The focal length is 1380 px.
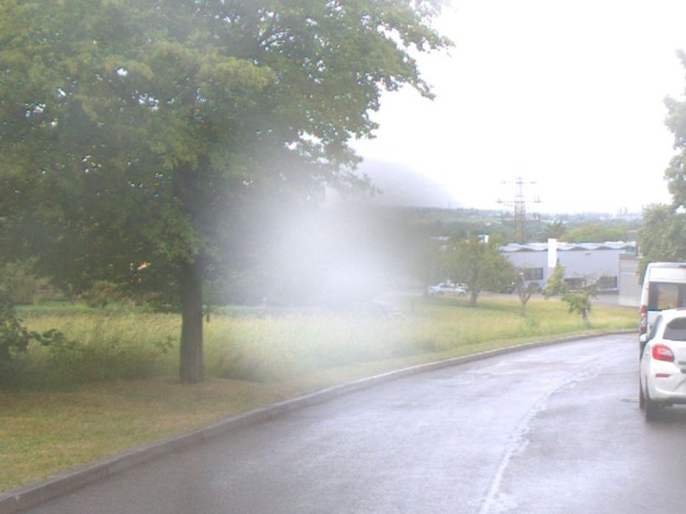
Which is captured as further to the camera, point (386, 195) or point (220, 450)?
point (386, 195)

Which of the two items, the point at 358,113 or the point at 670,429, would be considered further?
the point at 358,113

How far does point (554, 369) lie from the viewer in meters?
31.7

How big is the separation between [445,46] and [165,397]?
608 centimetres

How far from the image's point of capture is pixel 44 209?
1803 cm

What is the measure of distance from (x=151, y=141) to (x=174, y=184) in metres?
2.18

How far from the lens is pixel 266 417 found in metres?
17.5

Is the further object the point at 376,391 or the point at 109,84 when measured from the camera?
the point at 376,391

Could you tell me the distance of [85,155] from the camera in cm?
1742

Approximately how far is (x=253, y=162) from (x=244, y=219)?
3.01 meters

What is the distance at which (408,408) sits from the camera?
20.0 metres

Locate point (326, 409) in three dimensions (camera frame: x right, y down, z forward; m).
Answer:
(-0.23, 2.08, 19.83)

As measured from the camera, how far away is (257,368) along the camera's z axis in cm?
2260

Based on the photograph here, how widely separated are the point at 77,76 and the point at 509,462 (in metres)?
6.38

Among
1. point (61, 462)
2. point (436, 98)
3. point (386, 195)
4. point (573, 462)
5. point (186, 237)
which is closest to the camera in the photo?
point (61, 462)

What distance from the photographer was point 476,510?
10.4m

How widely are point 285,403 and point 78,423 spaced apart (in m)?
4.02

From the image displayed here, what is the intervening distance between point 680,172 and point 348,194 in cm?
817

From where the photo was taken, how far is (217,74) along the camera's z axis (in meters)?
15.9

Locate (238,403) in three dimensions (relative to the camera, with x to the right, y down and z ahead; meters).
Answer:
(-1.39, 1.90, 19.05)

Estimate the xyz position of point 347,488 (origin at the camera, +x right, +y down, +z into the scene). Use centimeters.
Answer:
(4, 182, 1143)

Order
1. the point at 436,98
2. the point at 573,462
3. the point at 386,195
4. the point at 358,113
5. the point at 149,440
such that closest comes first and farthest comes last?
the point at 573,462 → the point at 149,440 → the point at 436,98 → the point at 358,113 → the point at 386,195

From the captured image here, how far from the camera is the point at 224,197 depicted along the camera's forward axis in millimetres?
19802
